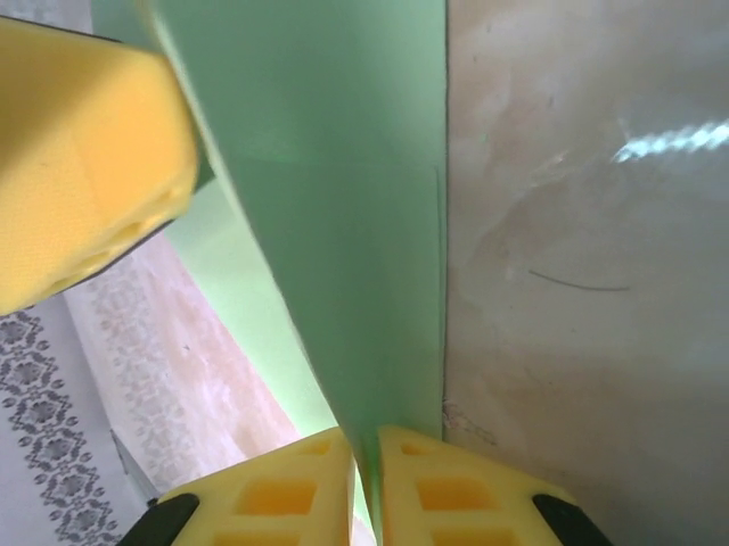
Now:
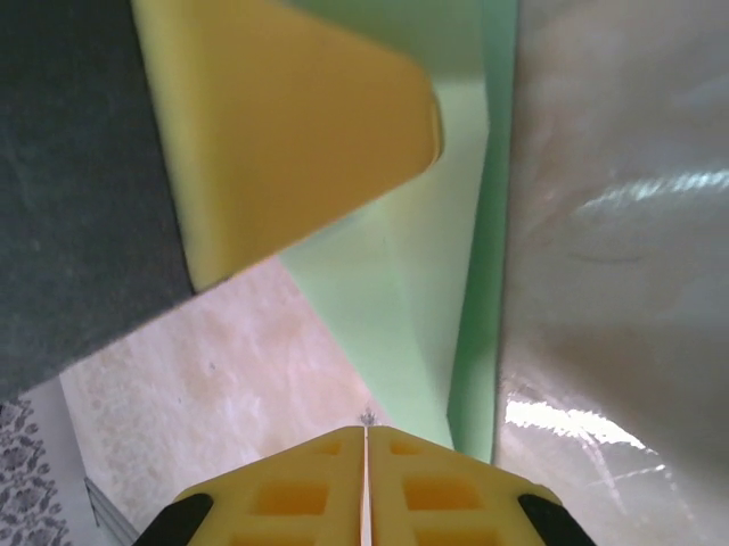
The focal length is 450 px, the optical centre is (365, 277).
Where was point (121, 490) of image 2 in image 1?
[138, 447]
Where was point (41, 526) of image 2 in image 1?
[74, 472]
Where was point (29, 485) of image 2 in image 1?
[59, 435]
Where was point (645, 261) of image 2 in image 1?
[645, 295]
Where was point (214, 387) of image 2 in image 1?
[193, 369]
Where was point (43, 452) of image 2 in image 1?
[70, 405]
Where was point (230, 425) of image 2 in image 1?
[210, 409]
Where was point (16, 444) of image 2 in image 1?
[44, 398]
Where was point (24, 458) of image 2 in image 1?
[53, 411]
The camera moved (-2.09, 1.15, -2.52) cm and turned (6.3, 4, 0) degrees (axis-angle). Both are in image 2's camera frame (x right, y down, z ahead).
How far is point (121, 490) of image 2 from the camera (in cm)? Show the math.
Match in image 1: (138, 447)
Lens distortion: small
With the camera's turn undone = (138, 447) rotated by (-6.3, -4, 0) degrees = (84, 515)
Shift in x = 84 - 121 = -37 px
Pixels from centre = 84 - 365 = -281 px
Depth = (focal length * move right - pixels from centre * move ahead) / shift = (450 * (-2.09) - (-281) * (-2.52)) / (-37) = (-940.5 - 708.12) / (-37) = -1648.62 / (-37) = 44.6 cm
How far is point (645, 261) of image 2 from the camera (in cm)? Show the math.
Match in image 1: (645, 295)
Lens distortion: small
With the camera's turn undone = (645, 295) rotated by (-6.3, -4, 0) degrees = (606, 343)
Shift in y = 343 - 261 = 82 px
Pixels from centre = 343 - 277 = 66 px
Depth = (focal length * move down - pixels from centre * move ahead) / shift = (450 * 1.15 - 66 * (-2.52)) / 82 = (517.5 - (-166.32)) / 82 = 683.82 / 82 = 8.3 cm
